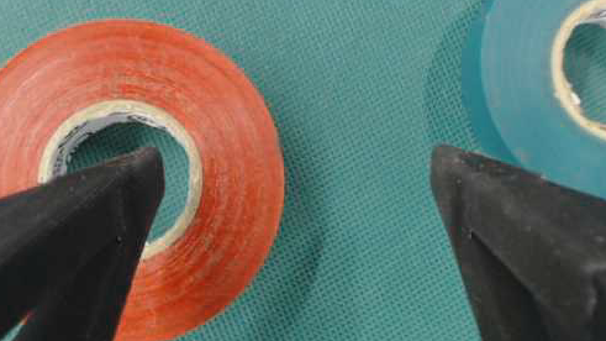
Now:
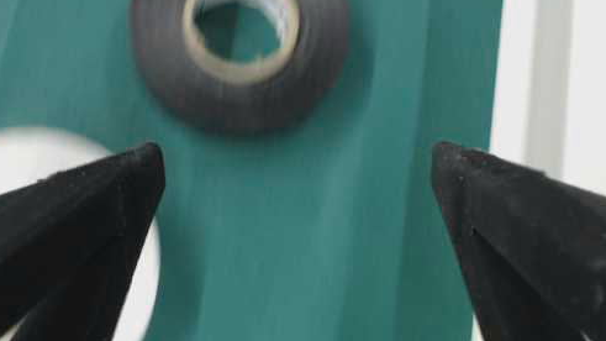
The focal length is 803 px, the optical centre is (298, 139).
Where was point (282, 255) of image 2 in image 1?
out of view
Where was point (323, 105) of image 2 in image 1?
out of view
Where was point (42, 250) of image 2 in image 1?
on the gripper
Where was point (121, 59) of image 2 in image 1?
out of view
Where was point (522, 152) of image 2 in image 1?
out of view
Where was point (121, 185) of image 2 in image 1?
on the gripper
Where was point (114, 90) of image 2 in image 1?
out of view
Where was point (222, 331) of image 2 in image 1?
out of view
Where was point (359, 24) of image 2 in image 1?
out of view
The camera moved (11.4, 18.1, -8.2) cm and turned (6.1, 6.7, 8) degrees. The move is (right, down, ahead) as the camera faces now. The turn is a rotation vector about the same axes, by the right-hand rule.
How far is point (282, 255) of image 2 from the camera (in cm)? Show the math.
Match in image 1: out of view, so can't triangulate
Depth: about 26.0 cm
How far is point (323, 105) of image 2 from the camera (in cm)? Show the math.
Match in image 1: out of view, so can't triangulate
Depth: about 27.5 cm
